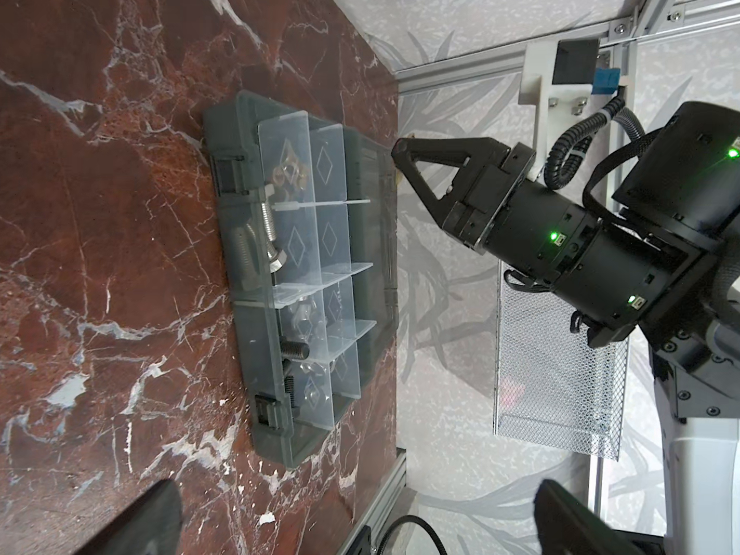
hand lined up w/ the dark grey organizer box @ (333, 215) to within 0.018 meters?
nope

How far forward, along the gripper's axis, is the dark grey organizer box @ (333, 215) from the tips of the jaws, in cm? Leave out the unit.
31.4

